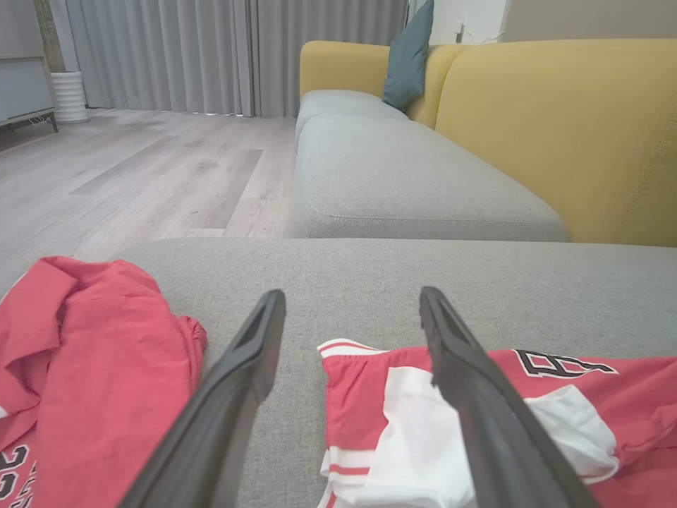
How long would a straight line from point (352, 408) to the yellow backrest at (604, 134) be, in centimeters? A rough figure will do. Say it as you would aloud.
Seventy-six centimetres.
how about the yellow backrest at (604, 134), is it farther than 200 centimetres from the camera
No.
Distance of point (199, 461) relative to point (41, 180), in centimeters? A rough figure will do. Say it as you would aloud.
Two hundred twelve centimetres.
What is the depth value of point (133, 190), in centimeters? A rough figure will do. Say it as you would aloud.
One hundred fifty-nine centimetres.
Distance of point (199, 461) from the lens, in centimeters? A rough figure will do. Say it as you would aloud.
Six centimetres.
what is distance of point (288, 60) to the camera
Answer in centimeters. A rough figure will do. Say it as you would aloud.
Three hundred thirty-eight centimetres.
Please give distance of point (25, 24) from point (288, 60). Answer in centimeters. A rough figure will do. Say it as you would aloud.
Two hundred one centimetres.
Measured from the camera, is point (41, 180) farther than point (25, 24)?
No.
